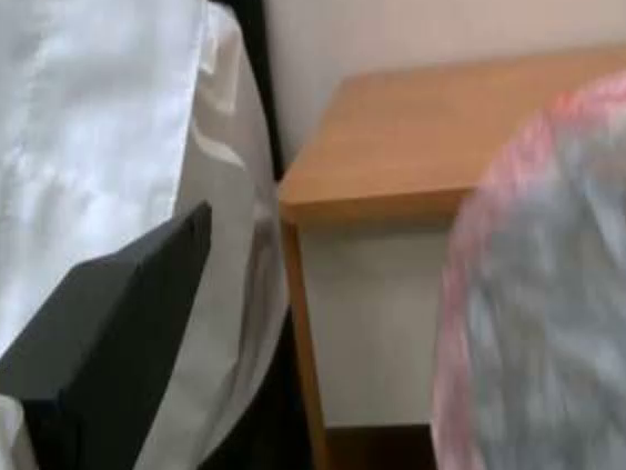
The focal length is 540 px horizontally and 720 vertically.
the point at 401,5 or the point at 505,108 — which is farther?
the point at 401,5

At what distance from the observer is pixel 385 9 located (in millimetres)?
676

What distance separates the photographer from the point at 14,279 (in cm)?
15.6

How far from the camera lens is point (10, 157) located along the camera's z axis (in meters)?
0.159

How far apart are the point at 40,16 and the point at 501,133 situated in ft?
1.166

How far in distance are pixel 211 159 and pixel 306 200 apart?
174mm

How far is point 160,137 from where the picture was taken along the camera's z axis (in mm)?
172

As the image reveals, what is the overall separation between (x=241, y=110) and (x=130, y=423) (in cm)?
48.2

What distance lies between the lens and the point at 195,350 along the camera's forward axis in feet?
0.940

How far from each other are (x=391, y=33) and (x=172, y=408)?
1.674 feet

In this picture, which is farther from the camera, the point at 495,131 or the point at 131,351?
the point at 495,131

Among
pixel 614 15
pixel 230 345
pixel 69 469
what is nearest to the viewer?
pixel 69 469

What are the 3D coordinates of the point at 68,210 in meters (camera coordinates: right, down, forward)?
(-0.068, -0.005, 0.162)

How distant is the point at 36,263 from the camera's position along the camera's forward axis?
158 millimetres

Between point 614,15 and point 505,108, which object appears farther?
point 614,15

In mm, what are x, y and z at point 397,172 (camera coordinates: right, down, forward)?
(64, -35, 401)

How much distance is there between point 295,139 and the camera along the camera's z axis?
761mm

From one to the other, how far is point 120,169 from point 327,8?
0.568m

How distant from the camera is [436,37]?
671 mm

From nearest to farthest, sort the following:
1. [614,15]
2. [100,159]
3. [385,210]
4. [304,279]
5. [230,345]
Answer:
[100,159] < [230,345] < [385,210] < [304,279] < [614,15]

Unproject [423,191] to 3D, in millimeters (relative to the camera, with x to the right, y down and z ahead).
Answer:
(77, -22, 367)

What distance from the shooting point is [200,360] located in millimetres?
289

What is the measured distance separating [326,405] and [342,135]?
18.3 cm
